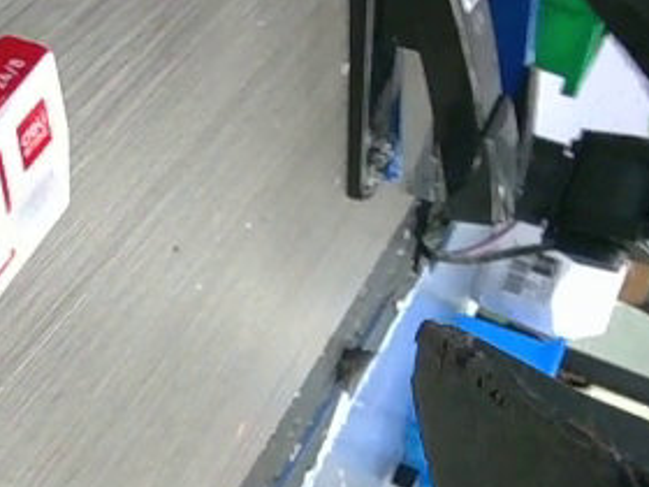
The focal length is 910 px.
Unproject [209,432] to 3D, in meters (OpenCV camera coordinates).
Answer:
(-0.046, 0.075, 0.360)

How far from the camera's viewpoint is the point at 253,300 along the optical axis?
354mm

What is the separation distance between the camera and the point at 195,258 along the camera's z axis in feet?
0.927

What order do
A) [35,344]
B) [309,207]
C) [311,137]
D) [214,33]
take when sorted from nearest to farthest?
[35,344]
[214,33]
[311,137]
[309,207]

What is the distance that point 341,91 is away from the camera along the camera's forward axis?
1.205 ft

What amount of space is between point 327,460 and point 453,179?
282mm

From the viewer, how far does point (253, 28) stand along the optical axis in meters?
0.263

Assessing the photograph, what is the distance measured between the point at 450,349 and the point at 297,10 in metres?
0.179

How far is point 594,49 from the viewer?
669mm

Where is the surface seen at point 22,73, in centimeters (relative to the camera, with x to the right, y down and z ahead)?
(-5.1, -2.9, 14.7)

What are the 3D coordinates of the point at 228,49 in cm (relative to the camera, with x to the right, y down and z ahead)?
(-2.7, -5.4, 25.1)

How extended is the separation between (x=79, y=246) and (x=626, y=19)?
0.520 feet

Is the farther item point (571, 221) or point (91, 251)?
point (571, 221)

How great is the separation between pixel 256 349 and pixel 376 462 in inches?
19.91

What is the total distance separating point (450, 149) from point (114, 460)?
19.1 cm

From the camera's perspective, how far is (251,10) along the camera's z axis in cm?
25.7

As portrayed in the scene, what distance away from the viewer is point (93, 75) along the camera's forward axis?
19.1cm

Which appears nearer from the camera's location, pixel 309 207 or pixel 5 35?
pixel 5 35

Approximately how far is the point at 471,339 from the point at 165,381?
17.9 cm

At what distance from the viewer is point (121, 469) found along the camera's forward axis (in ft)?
0.942

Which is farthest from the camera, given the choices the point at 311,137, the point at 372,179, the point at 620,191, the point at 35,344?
the point at 620,191

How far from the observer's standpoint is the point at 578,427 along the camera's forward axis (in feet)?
0.336

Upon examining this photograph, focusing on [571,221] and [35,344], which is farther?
[571,221]
